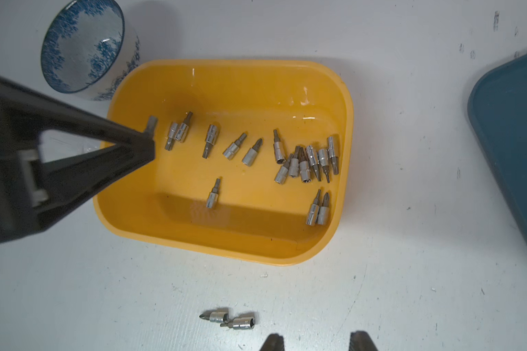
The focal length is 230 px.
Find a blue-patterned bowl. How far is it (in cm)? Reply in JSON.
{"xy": [89, 53], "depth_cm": 30.4}
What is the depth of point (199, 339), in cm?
25.0
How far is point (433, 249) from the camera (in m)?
0.223
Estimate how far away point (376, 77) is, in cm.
25.6
